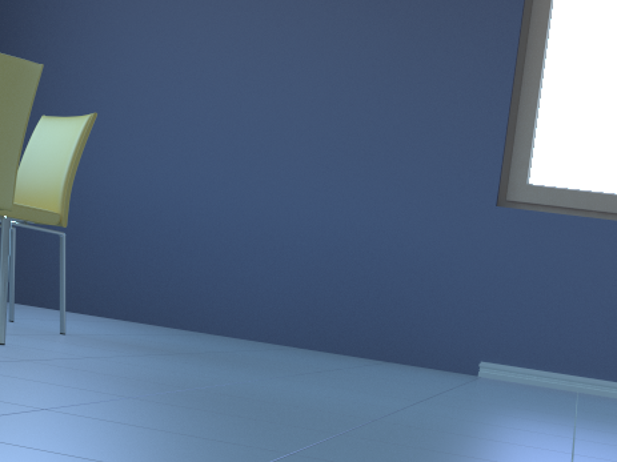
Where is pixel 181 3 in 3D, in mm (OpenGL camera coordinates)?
(-576, 1036, -5358)

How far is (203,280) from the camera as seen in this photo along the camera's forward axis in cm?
522

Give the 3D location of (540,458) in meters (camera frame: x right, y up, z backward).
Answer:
(0.41, -0.41, -2.12)

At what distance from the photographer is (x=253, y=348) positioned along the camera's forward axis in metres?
4.54

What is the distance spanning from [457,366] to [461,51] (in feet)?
4.39

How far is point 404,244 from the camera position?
504 centimetres

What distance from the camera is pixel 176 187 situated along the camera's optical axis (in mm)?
5291

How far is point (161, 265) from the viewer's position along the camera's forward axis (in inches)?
208

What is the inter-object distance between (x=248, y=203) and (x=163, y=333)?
0.82 metres

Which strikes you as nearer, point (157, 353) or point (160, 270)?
point (157, 353)

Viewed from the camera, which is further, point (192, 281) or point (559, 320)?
point (192, 281)

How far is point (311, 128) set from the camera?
5.17m

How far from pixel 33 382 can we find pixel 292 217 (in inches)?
121

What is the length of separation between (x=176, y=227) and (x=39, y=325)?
1.39 metres

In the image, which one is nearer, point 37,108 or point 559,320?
point 559,320

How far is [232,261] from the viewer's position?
520cm

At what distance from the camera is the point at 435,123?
5.05 metres

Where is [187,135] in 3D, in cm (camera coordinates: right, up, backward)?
(-55, 43, -530)

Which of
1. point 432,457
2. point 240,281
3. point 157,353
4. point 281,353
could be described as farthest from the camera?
point 240,281

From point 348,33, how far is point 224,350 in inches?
68.9

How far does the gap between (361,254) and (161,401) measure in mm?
2987

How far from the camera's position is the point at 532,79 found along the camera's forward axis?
16.5 feet

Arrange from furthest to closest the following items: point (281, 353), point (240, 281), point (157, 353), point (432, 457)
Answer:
1. point (240, 281)
2. point (281, 353)
3. point (157, 353)
4. point (432, 457)
